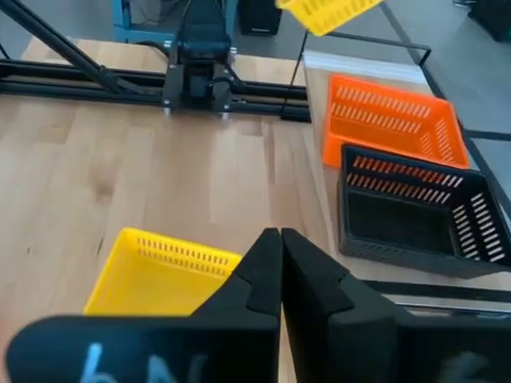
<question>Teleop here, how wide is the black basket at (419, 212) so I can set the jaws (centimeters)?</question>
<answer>15.1</answer>
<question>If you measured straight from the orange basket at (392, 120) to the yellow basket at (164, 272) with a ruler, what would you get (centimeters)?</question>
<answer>35.4</answer>
